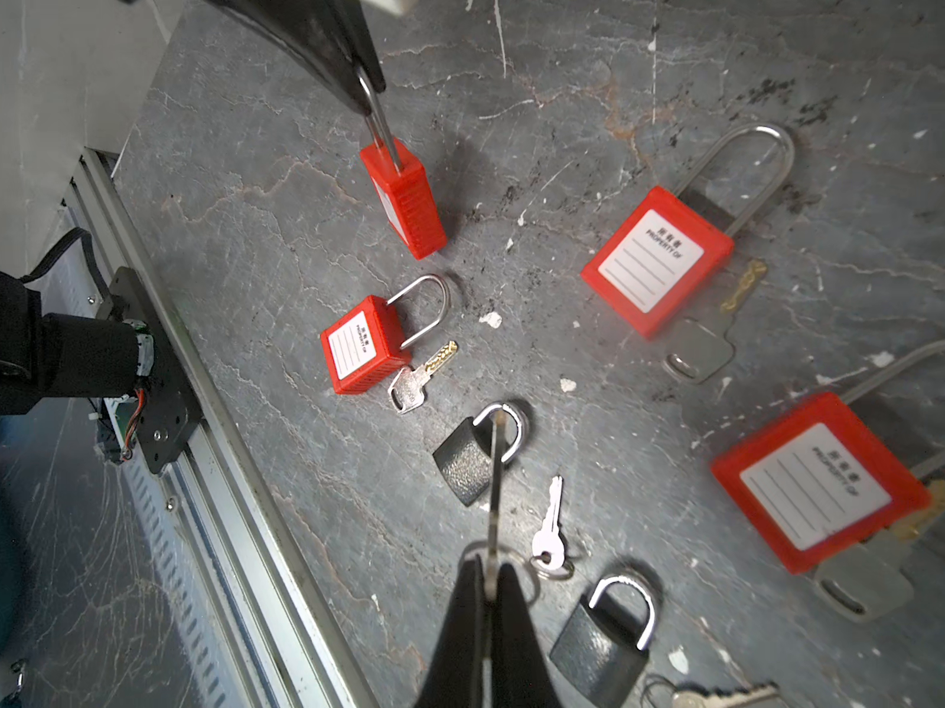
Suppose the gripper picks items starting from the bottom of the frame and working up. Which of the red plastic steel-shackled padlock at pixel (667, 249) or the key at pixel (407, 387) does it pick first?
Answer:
the key
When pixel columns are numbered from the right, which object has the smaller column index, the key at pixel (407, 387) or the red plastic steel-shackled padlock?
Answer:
the red plastic steel-shackled padlock
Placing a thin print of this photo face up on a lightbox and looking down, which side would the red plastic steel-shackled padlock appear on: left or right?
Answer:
right
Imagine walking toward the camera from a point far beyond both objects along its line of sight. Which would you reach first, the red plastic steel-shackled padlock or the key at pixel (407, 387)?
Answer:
the key
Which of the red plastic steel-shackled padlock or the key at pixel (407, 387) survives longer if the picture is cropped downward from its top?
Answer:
the key
